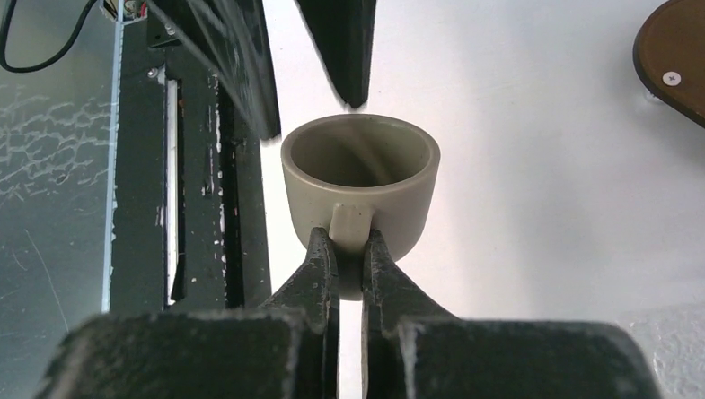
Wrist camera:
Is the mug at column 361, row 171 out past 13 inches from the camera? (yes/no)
No.

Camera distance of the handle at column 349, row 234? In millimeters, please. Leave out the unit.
126

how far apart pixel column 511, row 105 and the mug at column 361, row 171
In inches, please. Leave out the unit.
8.0

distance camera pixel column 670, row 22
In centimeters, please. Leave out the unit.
28.1

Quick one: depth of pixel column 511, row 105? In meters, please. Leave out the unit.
0.321

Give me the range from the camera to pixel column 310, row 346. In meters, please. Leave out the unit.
0.041

